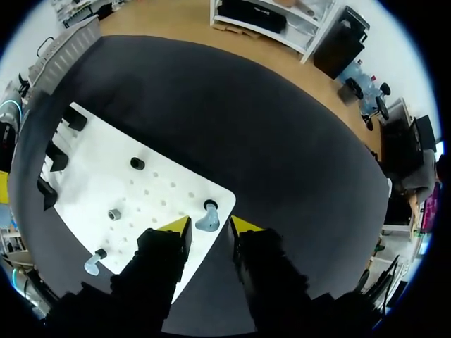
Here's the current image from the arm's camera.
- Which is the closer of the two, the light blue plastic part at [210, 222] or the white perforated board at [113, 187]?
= light blue plastic part
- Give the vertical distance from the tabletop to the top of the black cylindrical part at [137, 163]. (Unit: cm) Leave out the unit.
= 1.7
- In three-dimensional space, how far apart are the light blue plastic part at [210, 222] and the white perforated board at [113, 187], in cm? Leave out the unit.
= 11.3
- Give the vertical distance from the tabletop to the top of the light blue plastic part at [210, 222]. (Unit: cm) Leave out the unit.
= 3.8
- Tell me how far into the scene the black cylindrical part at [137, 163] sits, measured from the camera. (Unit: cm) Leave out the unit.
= 12.9
